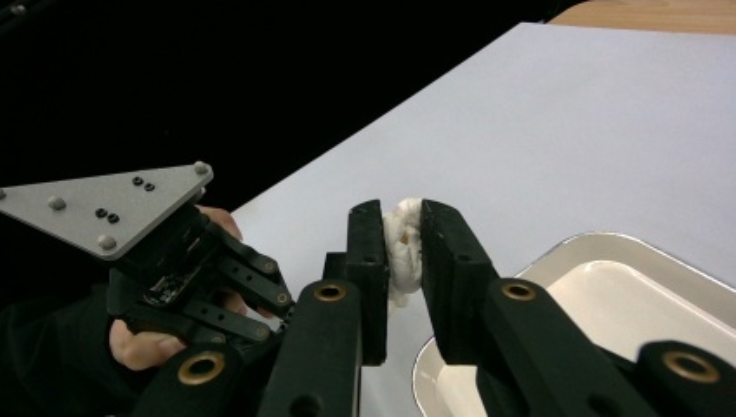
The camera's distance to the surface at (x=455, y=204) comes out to 321 mm.
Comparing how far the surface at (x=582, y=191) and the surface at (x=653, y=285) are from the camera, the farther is the surface at (x=582, y=191).
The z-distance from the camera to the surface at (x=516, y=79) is 423 mm.
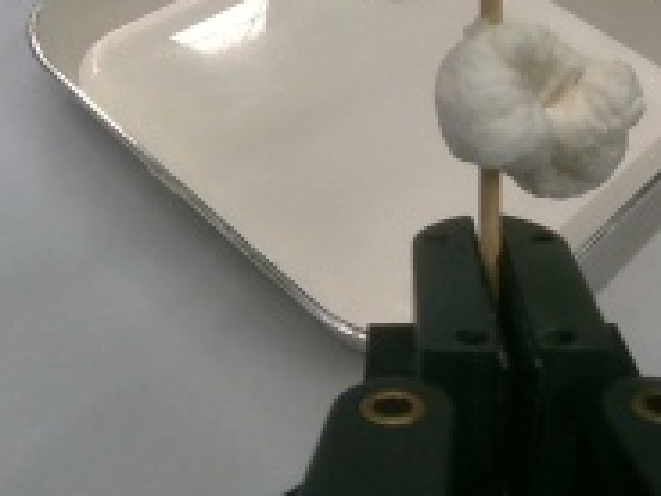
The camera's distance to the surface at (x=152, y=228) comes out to 186 mm.
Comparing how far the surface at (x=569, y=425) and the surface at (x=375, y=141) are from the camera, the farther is the surface at (x=375, y=141).
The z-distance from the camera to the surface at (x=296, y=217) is 187 mm.
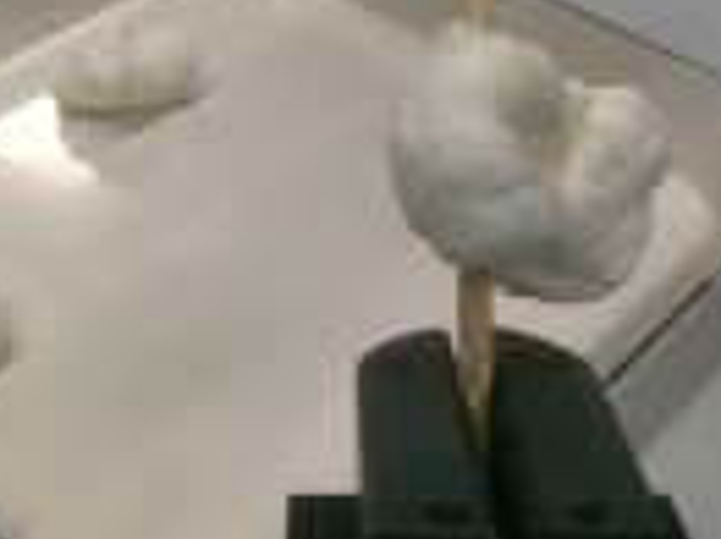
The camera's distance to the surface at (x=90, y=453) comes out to 173 mm.
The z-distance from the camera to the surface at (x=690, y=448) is 182 mm.
